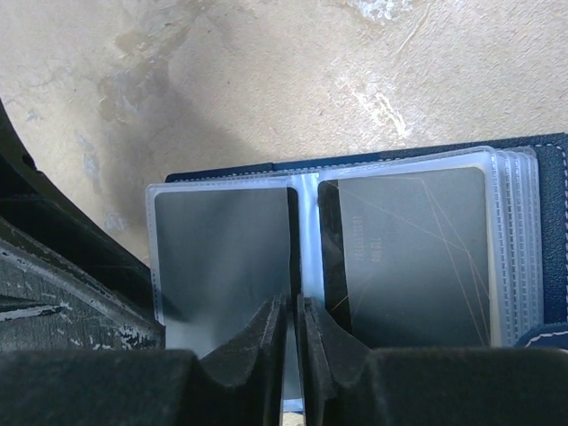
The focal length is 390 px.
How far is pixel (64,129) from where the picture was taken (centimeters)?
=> About 24.3 cm.
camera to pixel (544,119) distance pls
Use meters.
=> Close to 0.110 m.
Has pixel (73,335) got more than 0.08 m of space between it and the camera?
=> yes
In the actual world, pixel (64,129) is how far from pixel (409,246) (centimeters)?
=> 22.3 cm
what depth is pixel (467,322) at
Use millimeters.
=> Estimated at 105 mm.
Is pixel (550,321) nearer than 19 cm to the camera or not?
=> yes
